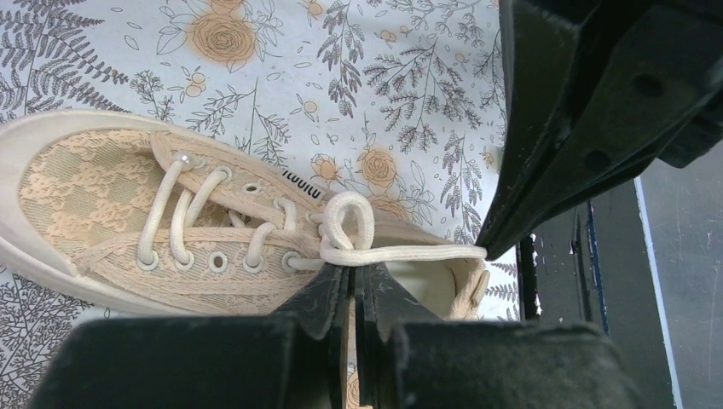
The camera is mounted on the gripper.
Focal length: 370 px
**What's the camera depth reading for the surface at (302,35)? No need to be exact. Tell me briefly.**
About 28 centimeters.

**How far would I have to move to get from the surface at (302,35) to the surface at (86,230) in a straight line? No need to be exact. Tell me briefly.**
~20 centimeters

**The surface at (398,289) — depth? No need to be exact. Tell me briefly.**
Looks like 10 centimeters.

